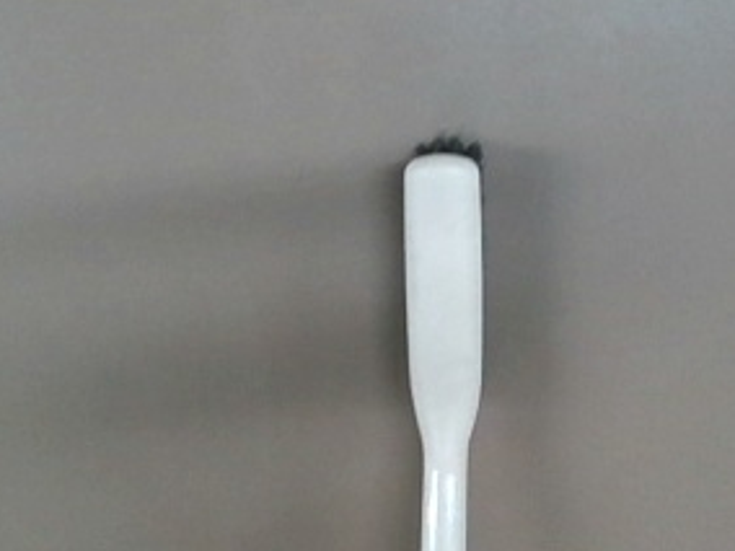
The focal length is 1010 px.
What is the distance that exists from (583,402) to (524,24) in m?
0.214

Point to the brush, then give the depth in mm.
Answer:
(443, 399), 538 mm

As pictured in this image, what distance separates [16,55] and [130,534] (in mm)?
289

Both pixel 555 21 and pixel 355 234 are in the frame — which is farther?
pixel 355 234

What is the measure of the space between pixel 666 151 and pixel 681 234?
47 mm

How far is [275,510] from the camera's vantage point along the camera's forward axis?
60.9 cm

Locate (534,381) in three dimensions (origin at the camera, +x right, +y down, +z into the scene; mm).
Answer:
(96, 60, 569)

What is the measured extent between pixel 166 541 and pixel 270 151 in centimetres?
24.8

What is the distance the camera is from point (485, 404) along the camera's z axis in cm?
57.7

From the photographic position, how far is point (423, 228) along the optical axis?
0.517 m

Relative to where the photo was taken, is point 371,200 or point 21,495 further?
point 21,495

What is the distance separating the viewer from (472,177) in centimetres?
51.2

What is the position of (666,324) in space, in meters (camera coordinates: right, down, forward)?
(0.167, 0.027, 0.550)

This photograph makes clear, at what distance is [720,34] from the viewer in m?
0.507

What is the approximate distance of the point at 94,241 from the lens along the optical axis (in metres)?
0.581

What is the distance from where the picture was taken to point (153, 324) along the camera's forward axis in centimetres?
59.0

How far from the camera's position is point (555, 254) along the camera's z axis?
550mm
